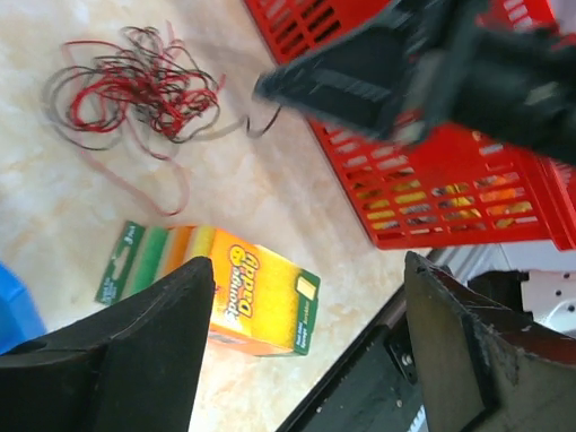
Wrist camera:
At what distance from the camera does the spot at pixel <419, 6> appear?
Options: 35.5 cm | 21.3 cm | 59.3 cm
Answer: 21.3 cm
Camera-to-spot at pixel <50, 37> range?
Options: 35.6 cm | 21.4 cm
Answer: 35.6 cm
I need to know which is nearer the camera, the spot at pixel <285, 398> or the spot at pixel <561, 346>.
Options: the spot at pixel <285, 398> | the spot at pixel <561, 346>
Answer: the spot at pixel <561, 346>
is the spot at pixel <485, 362> closer than 5 cm to the camera
Options: No | Yes
Answer: No
Taking depth into account, what's the distance between the spot at pixel <419, 6> and the spot at pixel <561, 346>?
Options: 19.0 cm | 8.7 cm
Answer: 19.0 cm
Is it the case that the spot at pixel <321, 319> lies farther from the camera than the spot at pixel <133, 363>?
Options: No | Yes
Answer: Yes
